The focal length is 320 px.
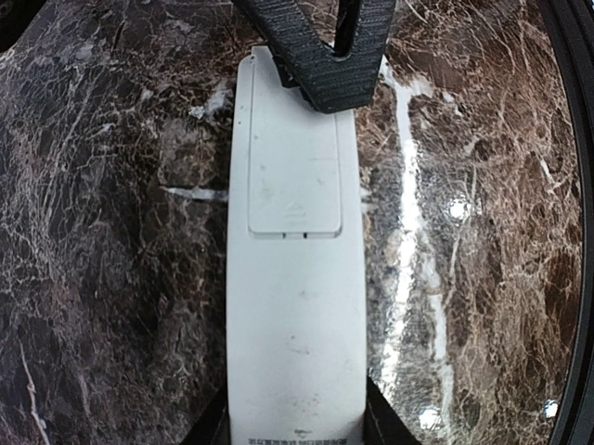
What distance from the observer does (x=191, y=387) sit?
0.096m

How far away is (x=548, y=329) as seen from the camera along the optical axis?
98 mm

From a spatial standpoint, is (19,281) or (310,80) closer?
(310,80)

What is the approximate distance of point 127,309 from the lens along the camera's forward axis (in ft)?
0.326

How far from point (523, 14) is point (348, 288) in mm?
190

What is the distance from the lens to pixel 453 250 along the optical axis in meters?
0.103

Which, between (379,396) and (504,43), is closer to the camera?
(379,396)

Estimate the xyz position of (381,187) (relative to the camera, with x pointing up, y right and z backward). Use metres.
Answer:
(0.012, 0.032, -0.106)

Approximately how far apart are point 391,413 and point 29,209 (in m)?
0.151

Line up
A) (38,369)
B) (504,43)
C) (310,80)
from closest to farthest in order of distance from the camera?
(310,80) < (38,369) < (504,43)

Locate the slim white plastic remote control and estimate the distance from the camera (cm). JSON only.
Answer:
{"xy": [295, 305], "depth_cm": 7.6}

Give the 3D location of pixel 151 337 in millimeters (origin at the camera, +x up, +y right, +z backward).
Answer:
(-39, -47, -98)

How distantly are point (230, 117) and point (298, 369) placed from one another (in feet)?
0.282

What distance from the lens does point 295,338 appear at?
0.242ft

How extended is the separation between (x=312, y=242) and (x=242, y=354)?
0.033 m

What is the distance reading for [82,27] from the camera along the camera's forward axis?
0.118 m

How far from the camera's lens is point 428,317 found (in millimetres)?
100

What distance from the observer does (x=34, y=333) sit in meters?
0.097
